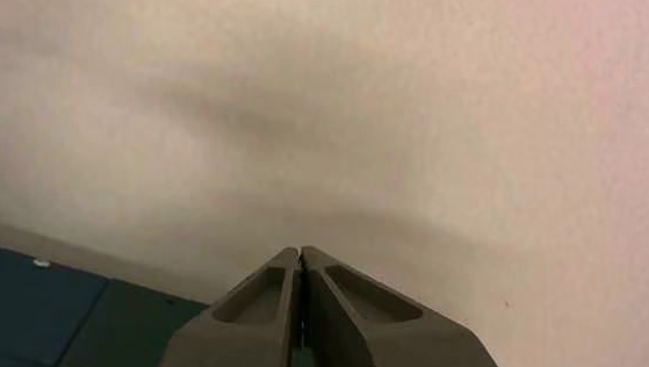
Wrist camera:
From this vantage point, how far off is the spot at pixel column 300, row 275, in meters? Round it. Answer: 0.12 m
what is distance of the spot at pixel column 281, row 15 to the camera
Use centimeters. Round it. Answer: 20 cm
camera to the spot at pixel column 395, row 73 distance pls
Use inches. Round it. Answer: 8 in
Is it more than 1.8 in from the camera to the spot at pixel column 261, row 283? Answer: Yes
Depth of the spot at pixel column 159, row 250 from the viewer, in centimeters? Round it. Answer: 20 cm
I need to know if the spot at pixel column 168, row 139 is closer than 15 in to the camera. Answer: Yes
